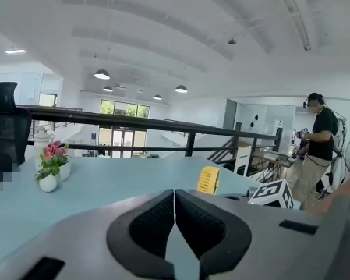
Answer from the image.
- I need to know which is nearer the camera, the fan seen at [208, 178] or the surface at [109, 94].
a. the surface at [109, 94]
b. the fan seen at [208, 178]
- b
- Report the depth value at the surface at [113, 51].
a. 6.5 feet
b. 20.3 feet
c. 11.5 feet
- c
- Is distance camera to the surface at [191, 121] smaller than 30 feet?
a. No
b. Yes
- b
- Tell me if the surface at [182, 72] is farther away than the surface at [250, 49].
a. No
b. Yes
- b
- Looking at this photo, what's the depth of the surface at [156, 29]?
a. 17.3 feet
b. 8.6 feet
- b
